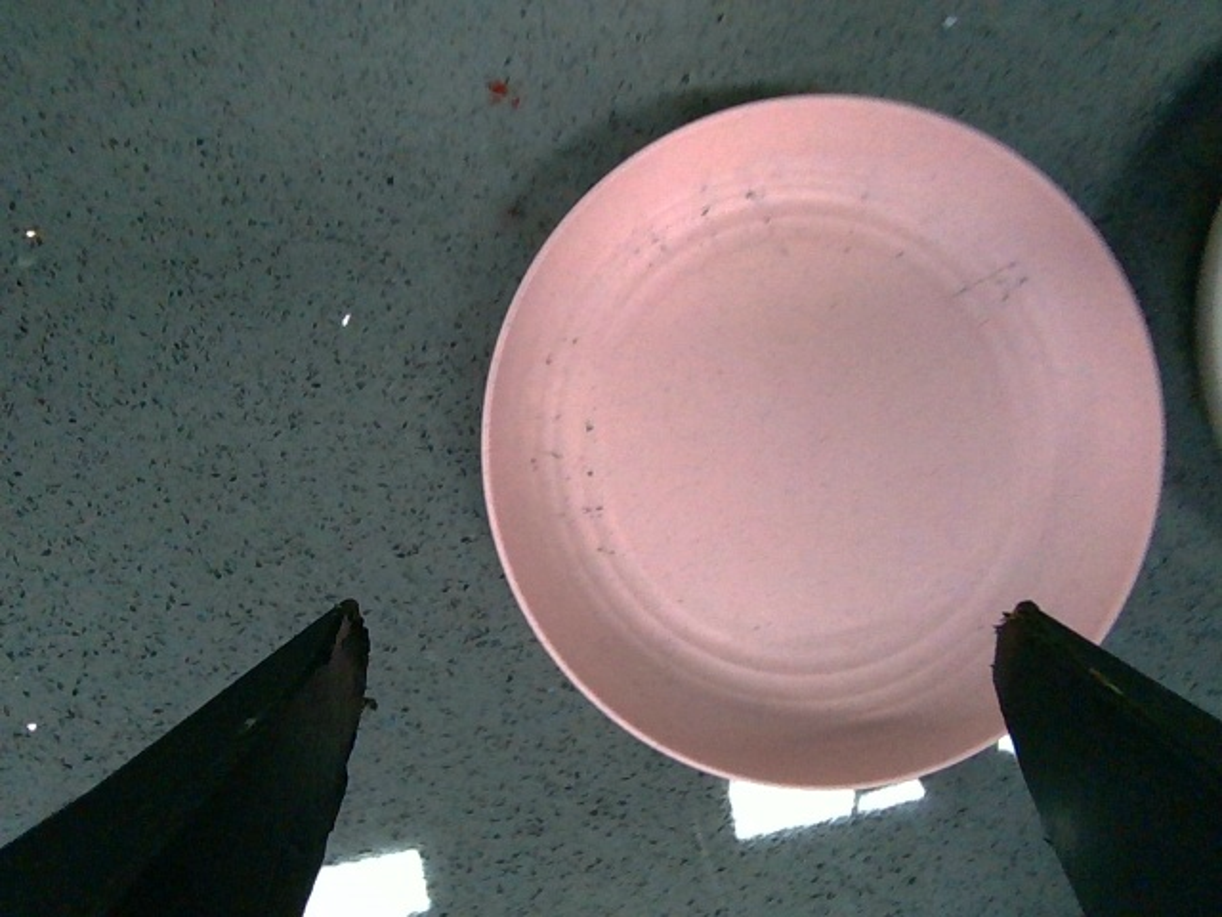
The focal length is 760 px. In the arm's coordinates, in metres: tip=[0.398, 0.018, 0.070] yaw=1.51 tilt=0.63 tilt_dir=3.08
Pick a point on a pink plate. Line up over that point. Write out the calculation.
Pink plate: at (825, 405)
Where the gripper would land: (626, 580)
Offset right in the image ≈ 0.071 m
Offset up in the image ≈ 0.063 m
Image right, in the arm's axes = (cos(yaw), sin(yaw)) = (cos(1.51), sin(1.51)) = (0.061, 0.998)
Image up, in the arm's axes = (-sin(yaw), cos(yaw)) = (-0.998, 0.061)
Move = offset right * image right + offset up * image up = 0.071 * (0.061, 0.998) + 0.063 * (-0.998, 0.061) = (-0.059, 0.075) m
New position = tip + move = (0.398, 0.018) + (-0.059, 0.075) = (0.339, 0.093) m
Length of the move = sqrt((-0.059)^2 + 0.075^2) = 0.095 m
Lined up before moving (within 0.02 m)? 0.095 >= 0.02, so no
